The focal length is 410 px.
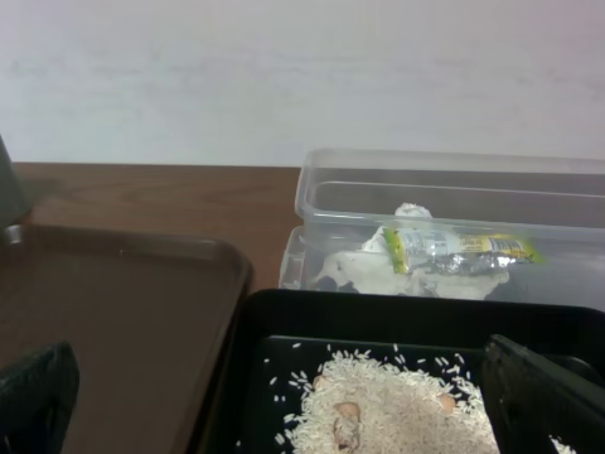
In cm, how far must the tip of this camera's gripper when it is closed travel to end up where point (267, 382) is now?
20.7

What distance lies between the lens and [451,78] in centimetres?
55.1

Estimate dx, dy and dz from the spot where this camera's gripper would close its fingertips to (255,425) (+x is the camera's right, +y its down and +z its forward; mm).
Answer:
(-22, 92, 164)

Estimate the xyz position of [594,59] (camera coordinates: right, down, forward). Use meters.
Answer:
(0.365, -0.210, 0.540)

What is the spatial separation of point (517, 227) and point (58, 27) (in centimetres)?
59.8

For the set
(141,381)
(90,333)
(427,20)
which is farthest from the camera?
(427,20)

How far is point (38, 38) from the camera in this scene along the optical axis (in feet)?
1.707

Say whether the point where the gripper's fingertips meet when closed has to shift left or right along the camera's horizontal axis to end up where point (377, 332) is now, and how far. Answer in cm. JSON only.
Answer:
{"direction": "right", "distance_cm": 6.5}

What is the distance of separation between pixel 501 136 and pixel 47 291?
0.591m

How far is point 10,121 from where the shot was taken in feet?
1.894

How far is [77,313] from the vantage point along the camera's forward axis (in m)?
0.334

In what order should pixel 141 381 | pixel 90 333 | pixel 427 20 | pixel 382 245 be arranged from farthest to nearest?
1. pixel 427 20
2. pixel 382 245
3. pixel 90 333
4. pixel 141 381

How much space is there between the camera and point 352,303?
309 mm

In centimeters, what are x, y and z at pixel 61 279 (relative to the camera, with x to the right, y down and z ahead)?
(-22.9, 5.0, 37.0)

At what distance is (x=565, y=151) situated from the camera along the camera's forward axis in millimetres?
602

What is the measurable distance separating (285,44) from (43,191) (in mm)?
381

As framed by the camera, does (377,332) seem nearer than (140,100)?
Yes

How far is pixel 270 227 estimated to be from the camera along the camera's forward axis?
0.467m

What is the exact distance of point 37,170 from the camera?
23.05 inches

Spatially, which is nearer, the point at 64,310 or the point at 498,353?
the point at 498,353

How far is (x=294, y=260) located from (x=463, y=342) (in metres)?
0.165

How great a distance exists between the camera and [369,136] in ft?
1.938

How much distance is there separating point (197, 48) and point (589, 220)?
0.522 m

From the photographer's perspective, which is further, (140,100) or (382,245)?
(140,100)

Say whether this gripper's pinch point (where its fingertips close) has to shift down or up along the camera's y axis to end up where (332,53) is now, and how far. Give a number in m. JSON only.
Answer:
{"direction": "up", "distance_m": 0.260}

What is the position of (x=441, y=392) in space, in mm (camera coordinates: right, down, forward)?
(93, 112, 283)

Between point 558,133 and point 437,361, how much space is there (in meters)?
0.441
